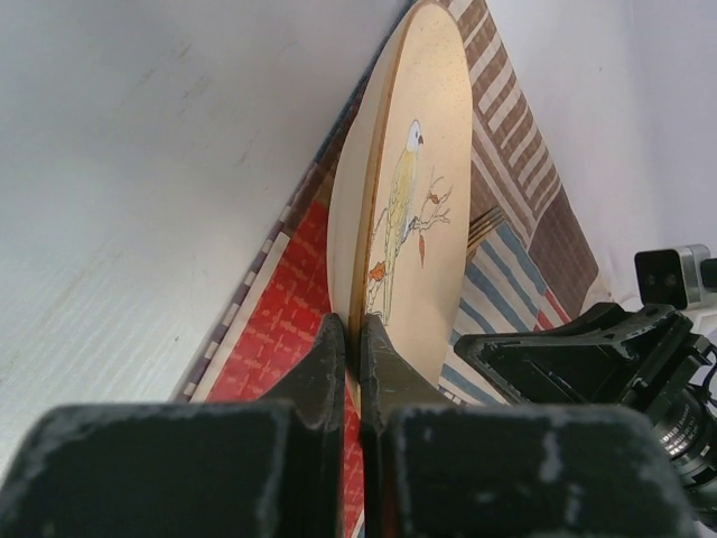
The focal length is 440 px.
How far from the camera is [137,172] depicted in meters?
0.17

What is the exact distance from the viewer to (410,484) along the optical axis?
0.03 metres

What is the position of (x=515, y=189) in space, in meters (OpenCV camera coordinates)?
(0.133, -0.069, 0.376)

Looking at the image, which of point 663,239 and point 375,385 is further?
point 663,239

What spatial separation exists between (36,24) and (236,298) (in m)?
0.12

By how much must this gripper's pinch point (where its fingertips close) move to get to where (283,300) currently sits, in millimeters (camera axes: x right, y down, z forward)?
(-37, -3, 70)

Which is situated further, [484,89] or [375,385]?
[484,89]

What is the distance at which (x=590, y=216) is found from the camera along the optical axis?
0.51m

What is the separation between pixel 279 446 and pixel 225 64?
187 millimetres

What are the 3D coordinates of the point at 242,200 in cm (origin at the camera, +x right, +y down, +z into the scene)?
(-5.4, -3.2, 19.8)

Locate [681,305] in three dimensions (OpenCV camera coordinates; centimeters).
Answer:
(21.0, 2.3, 28.3)

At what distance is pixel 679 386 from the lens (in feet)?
0.80

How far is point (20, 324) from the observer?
14.7 centimetres

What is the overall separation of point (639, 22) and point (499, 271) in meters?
0.38

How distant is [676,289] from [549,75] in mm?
216

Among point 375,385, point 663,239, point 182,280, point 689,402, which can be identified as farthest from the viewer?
point 663,239

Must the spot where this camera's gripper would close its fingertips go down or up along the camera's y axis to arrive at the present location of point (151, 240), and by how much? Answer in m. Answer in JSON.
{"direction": "up", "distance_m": 0.030}

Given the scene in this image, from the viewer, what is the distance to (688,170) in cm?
65.2

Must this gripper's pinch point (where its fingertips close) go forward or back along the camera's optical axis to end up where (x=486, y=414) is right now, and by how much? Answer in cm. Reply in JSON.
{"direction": "back", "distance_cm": 11.5}

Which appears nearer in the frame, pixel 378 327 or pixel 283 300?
pixel 378 327

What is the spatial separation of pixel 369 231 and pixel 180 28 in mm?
115

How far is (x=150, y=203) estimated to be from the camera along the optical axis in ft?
0.56

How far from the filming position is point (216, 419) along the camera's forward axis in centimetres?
3.4

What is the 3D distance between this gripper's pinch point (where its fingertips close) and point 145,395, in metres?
0.10

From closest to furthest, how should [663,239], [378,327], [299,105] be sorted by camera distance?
[378,327] → [299,105] → [663,239]

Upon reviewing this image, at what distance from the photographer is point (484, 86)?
0.32 meters

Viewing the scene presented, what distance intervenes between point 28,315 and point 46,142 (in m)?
0.06
